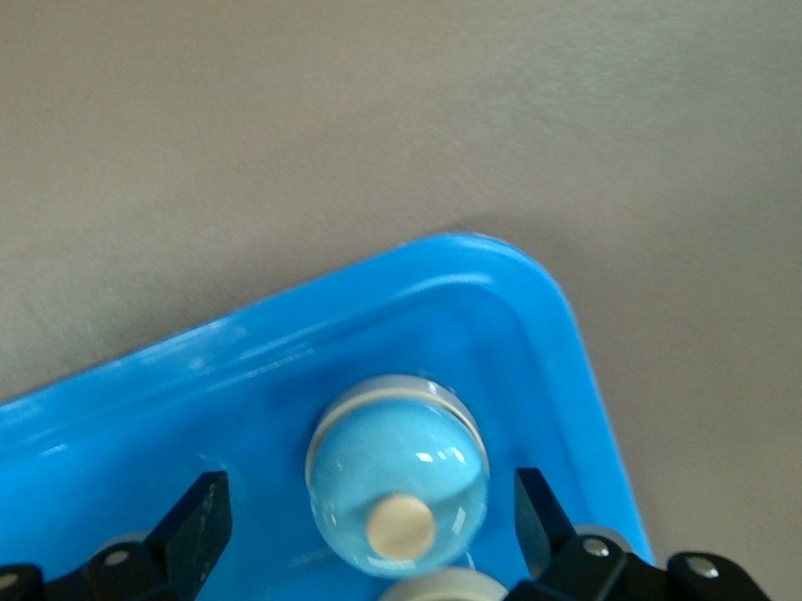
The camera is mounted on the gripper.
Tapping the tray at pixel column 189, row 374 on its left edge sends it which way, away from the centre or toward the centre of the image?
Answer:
toward the centre
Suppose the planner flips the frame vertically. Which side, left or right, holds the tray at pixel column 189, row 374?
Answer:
left
